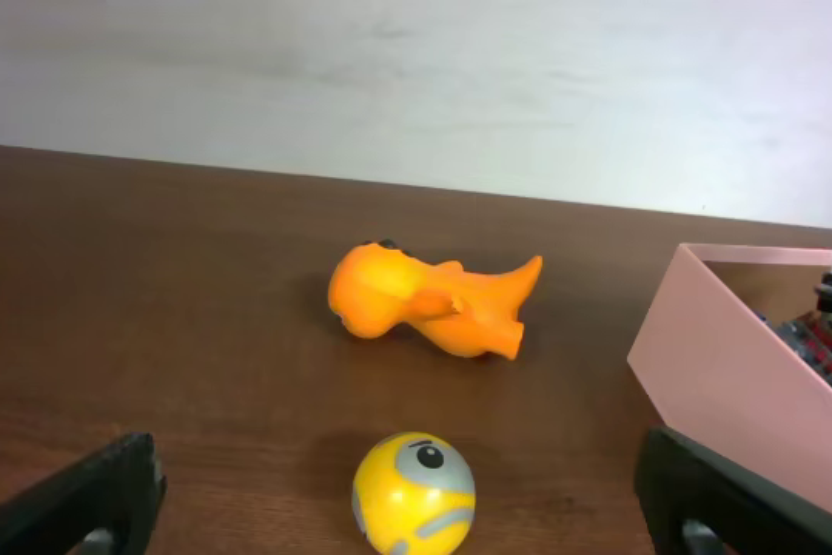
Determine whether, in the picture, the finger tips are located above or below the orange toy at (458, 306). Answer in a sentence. The finger tips appear below the orange toy at (458, 306) in the picture.
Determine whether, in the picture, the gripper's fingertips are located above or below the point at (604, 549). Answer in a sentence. In the picture, the gripper's fingertips are above the point at (604, 549).
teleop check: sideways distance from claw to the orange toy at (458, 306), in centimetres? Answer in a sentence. The left/right displacement of the orange toy at (458, 306) relative to the tool tip is 3.5 centimetres to the right.
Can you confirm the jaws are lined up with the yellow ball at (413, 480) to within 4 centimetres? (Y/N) N
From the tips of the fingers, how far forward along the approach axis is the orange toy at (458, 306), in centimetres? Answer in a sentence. The axial distance from the jaws to the orange toy at (458, 306) is 21.2 centimetres.
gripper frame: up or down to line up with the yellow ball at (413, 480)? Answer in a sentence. In gripper coordinates, pointing straight at the yellow ball at (413, 480) requires the gripper to move down.
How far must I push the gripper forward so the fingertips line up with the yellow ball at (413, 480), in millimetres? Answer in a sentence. In the gripper's forward direction, the gap from the tips to the yellow ball at (413, 480) measures 83 millimetres.
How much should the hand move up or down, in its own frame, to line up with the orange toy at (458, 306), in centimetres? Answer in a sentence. The gripper's vertical error to the orange toy at (458, 306), expressed in its own frame, is 8.6 centimetres down.
